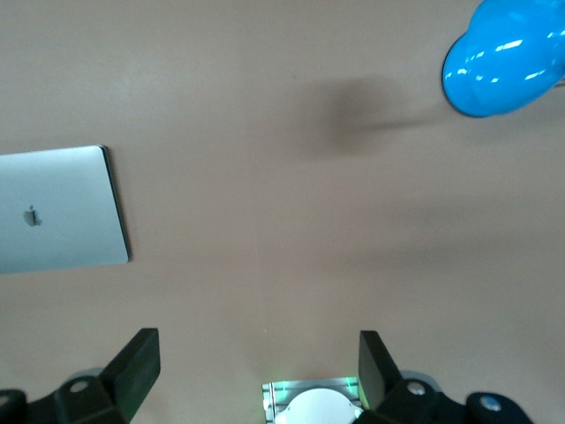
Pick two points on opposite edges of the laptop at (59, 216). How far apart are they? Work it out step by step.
Physical size ~ 21.2 cm
Opposite edges: (53, 150), (64, 268)
Size in the image = sqrt((64 - 53)**2 + (268 - 150)**2) = 119 px
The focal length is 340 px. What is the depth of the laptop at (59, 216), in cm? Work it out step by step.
Depth = focal length * physical size / size in the image = 340 * 21.2 / 119 = 60.6 cm
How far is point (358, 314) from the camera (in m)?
0.657
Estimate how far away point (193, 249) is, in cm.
62.2
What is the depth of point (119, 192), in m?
0.595
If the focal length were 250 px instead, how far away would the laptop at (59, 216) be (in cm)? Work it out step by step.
Depth = focal length * physical size / size in the image = 250 * 21.2 / 119 = 44.5 cm
